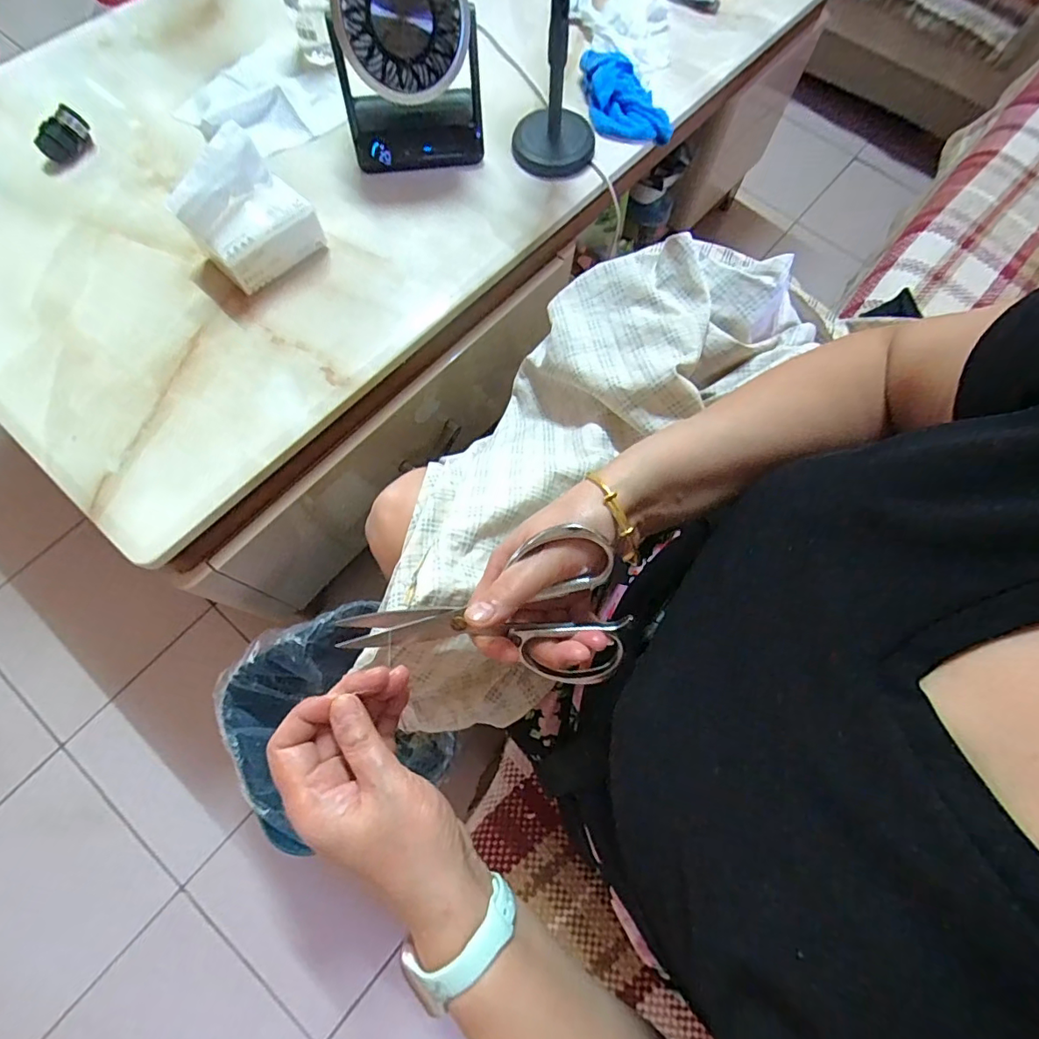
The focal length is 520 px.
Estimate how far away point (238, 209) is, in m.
0.54
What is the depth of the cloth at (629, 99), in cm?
73.1
